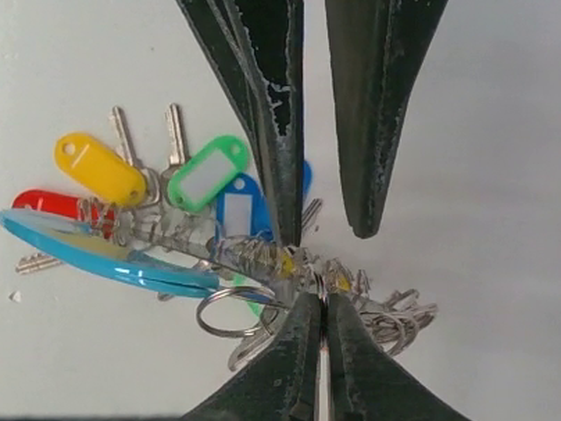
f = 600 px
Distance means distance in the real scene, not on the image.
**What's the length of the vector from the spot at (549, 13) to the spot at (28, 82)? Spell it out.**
Thirty centimetres

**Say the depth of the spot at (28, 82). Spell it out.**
Thirty-one centimetres

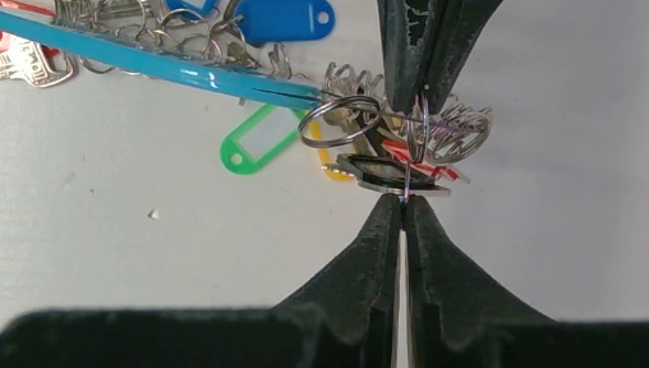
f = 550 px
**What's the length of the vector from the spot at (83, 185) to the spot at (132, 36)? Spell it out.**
Seven centimetres

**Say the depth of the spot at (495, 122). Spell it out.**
Thirty centimetres

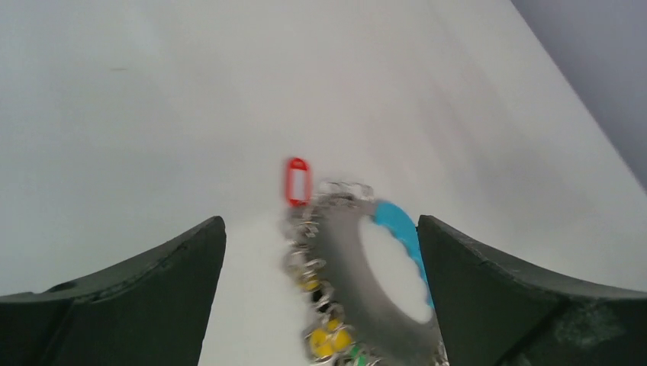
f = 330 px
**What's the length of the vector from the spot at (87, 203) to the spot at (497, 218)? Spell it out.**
Forty centimetres

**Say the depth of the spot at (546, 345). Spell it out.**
Six centimetres

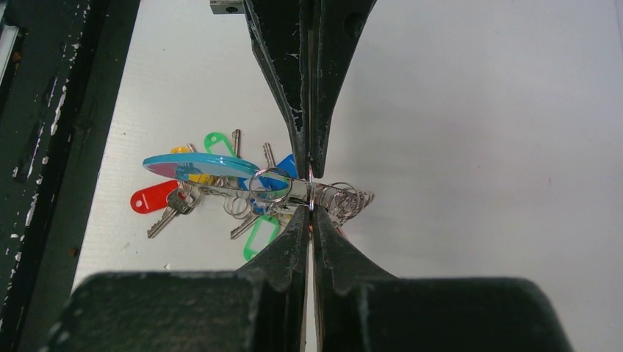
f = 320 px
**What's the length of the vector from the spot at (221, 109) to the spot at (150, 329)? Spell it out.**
Thirty-one centimetres

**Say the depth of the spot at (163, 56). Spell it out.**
Thirty-two centimetres

